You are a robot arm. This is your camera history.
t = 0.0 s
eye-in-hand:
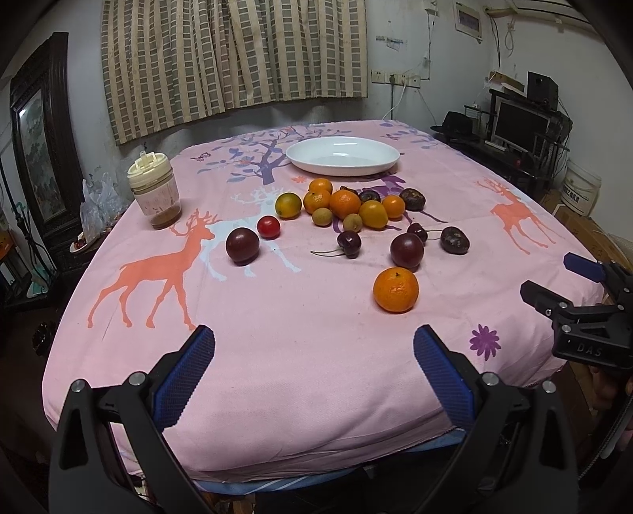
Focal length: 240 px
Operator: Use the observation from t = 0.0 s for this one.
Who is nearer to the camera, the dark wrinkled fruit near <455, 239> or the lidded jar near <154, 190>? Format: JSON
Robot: {"value": "dark wrinkled fruit"}
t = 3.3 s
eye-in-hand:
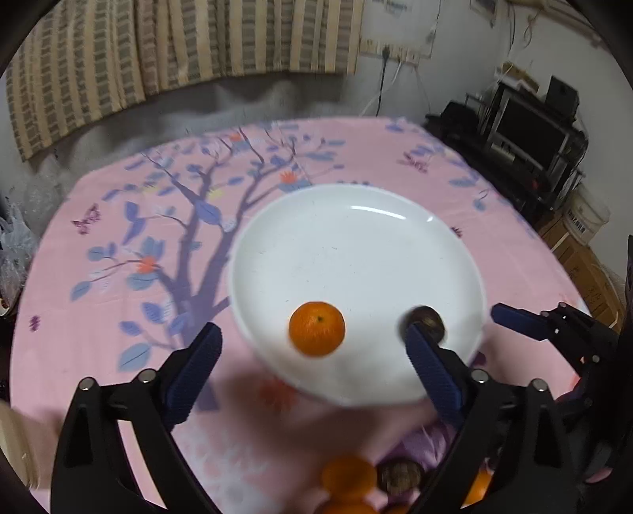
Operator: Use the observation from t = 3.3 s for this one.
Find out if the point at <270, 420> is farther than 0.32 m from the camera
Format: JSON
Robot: {"value": false}
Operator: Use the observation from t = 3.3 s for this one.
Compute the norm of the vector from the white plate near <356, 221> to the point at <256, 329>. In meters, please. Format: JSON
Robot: {"value_m": 0.180}
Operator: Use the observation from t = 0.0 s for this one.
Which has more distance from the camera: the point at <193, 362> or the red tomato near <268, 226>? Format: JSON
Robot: {"value": "red tomato near <268, 226>"}
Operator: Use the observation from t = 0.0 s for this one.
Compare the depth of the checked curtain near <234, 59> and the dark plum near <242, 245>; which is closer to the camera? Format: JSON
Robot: {"value": "dark plum"}
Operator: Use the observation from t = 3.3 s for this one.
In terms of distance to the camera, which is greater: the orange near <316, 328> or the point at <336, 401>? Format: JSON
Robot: {"value": "orange near <316, 328>"}
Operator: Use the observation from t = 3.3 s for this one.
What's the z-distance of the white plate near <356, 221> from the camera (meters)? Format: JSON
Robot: {"value_m": 0.292}
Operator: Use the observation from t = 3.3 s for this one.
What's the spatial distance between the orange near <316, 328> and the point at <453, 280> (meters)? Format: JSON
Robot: {"value_m": 0.172}
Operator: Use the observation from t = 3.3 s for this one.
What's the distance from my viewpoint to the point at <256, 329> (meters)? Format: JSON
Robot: {"value_m": 0.179}
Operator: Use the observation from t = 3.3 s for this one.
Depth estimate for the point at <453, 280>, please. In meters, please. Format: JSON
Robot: {"value_m": 0.242}
